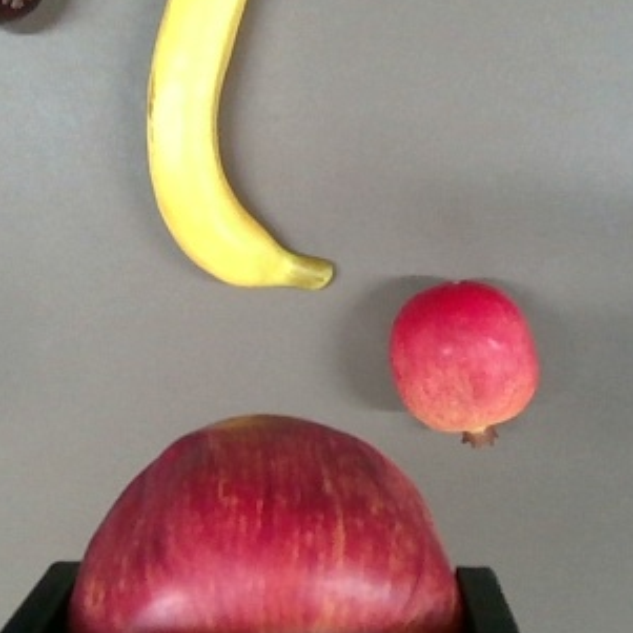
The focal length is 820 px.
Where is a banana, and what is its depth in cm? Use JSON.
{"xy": [211, 223], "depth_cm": 41.2}
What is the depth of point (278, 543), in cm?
12.2
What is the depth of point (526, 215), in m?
0.448
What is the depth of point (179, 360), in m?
0.464
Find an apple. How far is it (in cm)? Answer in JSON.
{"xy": [266, 602], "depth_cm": 12.0}
